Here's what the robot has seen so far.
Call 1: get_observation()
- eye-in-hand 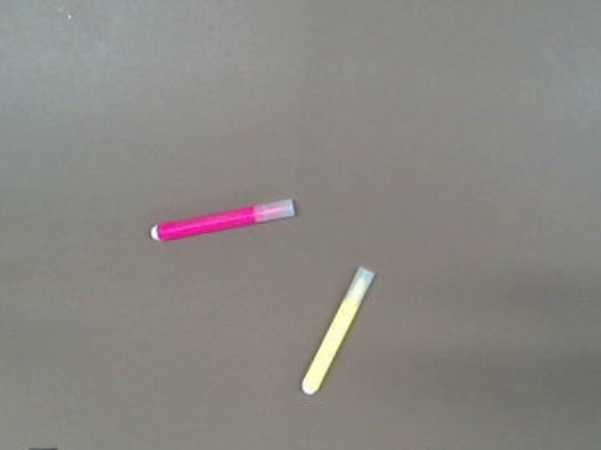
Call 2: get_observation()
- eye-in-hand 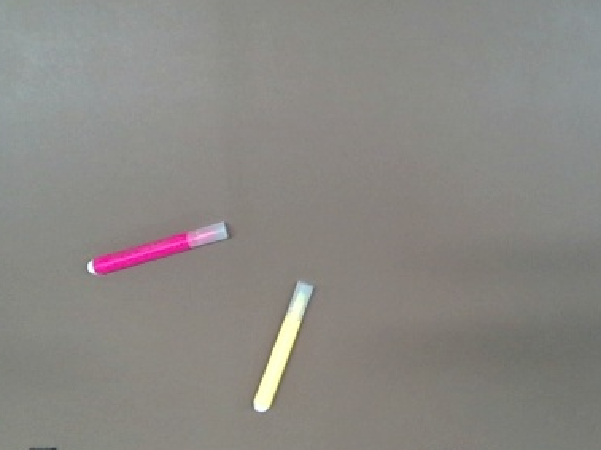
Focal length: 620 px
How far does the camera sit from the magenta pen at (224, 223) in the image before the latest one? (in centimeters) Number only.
56.7
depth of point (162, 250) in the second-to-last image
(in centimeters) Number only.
57.7
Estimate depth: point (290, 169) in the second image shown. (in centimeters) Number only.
56.0
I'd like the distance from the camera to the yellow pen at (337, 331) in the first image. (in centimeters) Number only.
57.7
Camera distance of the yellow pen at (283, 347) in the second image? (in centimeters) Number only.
58.0
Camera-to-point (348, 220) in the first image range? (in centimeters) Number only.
56.6
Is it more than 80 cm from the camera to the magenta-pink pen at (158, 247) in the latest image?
no
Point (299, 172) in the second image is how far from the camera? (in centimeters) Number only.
56.0
